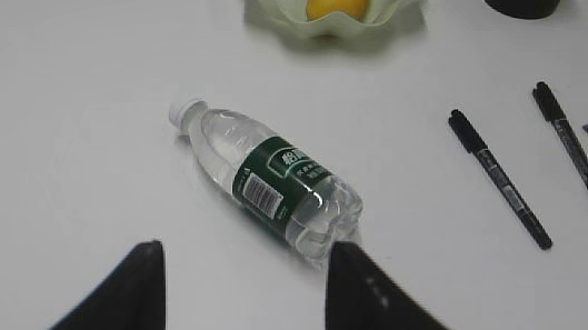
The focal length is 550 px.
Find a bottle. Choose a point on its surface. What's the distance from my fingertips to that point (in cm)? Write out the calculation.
Where the fingertips would meet: pixel (244, 297), depth ≈ 12.0 cm
Bottle: pixel (266, 176), depth ≈ 38.3 cm
Ahead = object depth − fingertip depth = 38.3 − 12.0 = 26.3 cm
Right of the fingertips ≈ 2.1 cm
Down from the fingertips ≈ -0.8 cm
Distance = √(ahead² + right² + down²) = √(26.3² + 2.1² + (-0.8)²) = 26.4 cm
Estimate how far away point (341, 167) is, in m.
0.452
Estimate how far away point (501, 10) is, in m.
0.598
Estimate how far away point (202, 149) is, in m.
0.430
